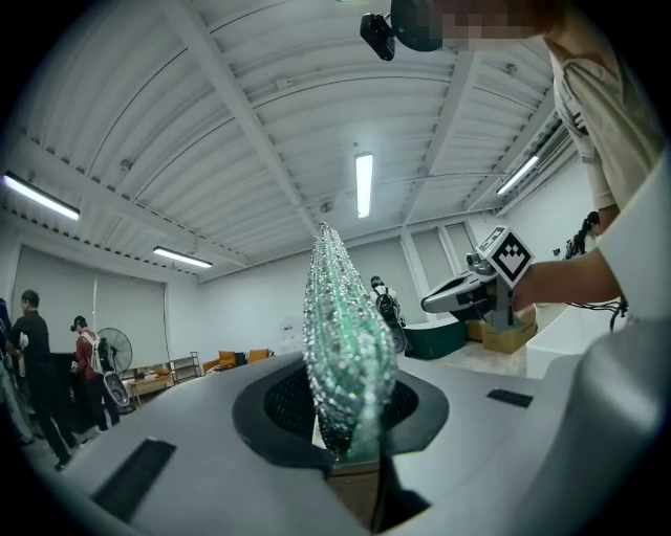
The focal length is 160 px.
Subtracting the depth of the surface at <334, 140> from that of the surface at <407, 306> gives 1.84 m.
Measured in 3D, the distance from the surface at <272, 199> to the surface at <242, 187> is 0.44 m.
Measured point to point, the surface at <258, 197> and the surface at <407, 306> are 3.42 m apart.
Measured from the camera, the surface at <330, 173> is 1.83 m away.
